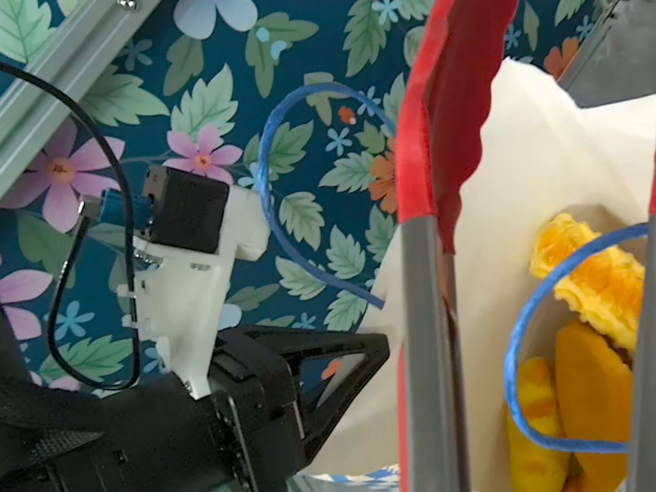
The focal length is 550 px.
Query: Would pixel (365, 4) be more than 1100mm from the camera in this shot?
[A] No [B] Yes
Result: A
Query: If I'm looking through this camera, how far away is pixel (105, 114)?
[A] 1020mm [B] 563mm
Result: B
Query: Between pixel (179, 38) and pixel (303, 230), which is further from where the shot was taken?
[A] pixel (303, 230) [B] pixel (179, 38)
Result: A
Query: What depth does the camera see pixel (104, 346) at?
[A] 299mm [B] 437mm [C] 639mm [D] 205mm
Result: C
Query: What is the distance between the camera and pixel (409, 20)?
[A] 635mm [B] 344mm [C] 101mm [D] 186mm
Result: A
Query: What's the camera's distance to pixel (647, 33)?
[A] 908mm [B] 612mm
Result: B
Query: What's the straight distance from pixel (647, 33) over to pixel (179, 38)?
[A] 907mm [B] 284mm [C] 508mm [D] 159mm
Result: C
